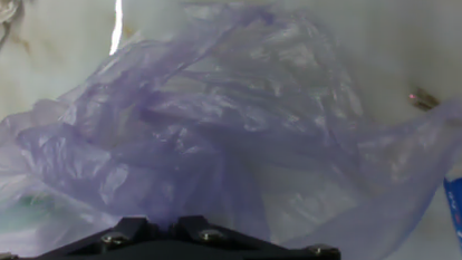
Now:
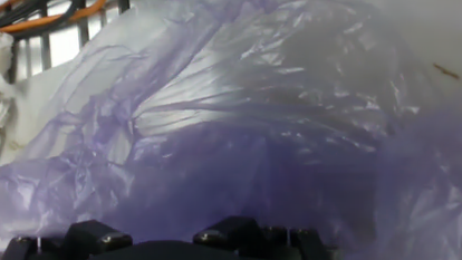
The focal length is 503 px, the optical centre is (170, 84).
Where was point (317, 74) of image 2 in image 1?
[272, 69]
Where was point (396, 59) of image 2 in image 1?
[322, 71]
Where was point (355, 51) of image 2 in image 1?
[300, 61]
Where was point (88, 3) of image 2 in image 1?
out of view
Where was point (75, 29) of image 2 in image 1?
out of view
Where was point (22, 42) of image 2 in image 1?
out of view
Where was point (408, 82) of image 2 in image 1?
[325, 88]
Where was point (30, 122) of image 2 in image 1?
[35, 23]
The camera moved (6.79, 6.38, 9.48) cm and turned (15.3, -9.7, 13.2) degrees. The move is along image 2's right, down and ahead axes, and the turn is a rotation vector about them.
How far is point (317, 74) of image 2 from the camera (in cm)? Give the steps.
Match in image 1: (272, 69)
Lens distortion: small
Corrected for the turn = (272, 69) rotated by (-15.3, 9.7, -13.2) degrees = (377, 172)
Parallax in y = 172 - 74 = 98 px
Pixels from centre = 172 - 84 = 88 px
Depth = (focal length * move down - pixels from centre * move ahead) / parallax = (503 * 6.38 - 88 * 9.48) / 98 = (3209.14 - 834.24) / 98 = 2374.9 / 98 = 24.2 cm
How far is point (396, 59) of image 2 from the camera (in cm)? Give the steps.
Match in image 1: (322, 71)
Lens distortion: small
Corrected for the turn = (322, 71) rotated by (-15.3, 9.7, -13.2) degrees = (433, 162)
Parallax in y = 162 - 59 = 103 px
Pixels from centre = 162 - 84 = 78 px
Depth = (focal length * move down - pixels from centre * move ahead) / parallax = (503 * 6.38 - 78 * 9.48) / 103 = (3209.14 - 739.44) / 103 = 2469.7 / 103 = 24.0 cm
